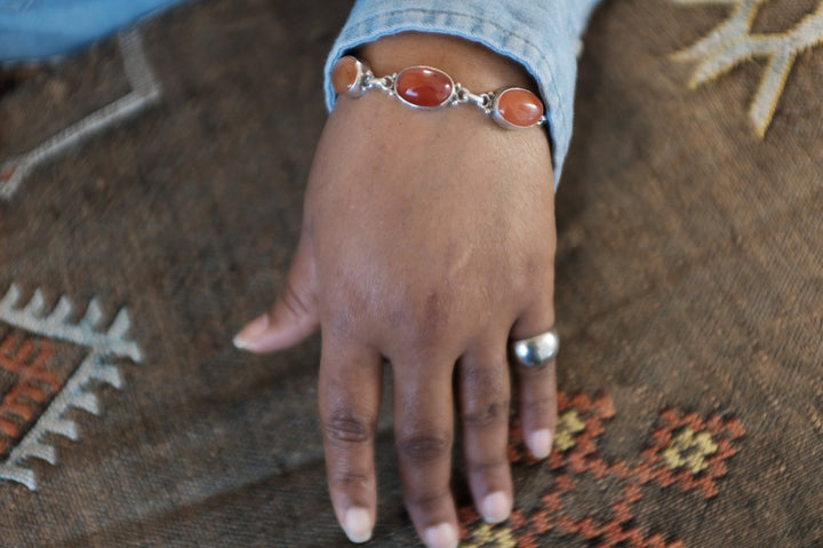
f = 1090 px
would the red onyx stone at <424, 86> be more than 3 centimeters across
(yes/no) no
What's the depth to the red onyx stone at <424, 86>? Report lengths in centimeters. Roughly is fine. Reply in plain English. Seen from the camera, the red onyx stone at <424, 86> lies at a depth of 33 centimeters.
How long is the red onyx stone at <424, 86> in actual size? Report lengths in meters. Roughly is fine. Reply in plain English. Lengthwise, the red onyx stone at <424, 86> comes in at around 0.02 meters.
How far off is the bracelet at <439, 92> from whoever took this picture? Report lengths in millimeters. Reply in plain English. Relative to the camera, the bracelet at <439, 92> sits at a depth of 334 millimeters.
